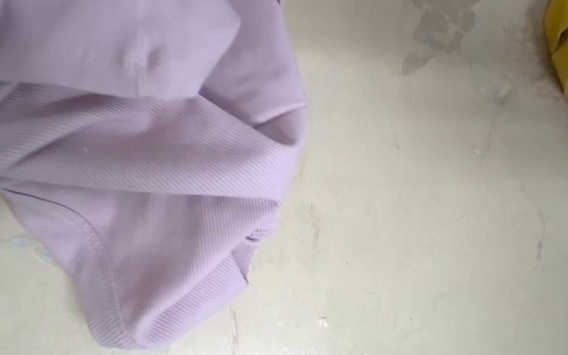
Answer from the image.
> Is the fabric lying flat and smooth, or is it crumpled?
Crumpled, with loose folds
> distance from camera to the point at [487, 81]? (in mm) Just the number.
357
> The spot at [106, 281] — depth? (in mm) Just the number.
189
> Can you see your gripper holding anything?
No, no grip is visible
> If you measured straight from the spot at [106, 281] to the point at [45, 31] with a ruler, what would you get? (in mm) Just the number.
113
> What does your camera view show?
A rumpled lilac piece of ribbed cloth lies on the left of a pale, scuffed surface, with a bit of something yellow at the upper right edge.
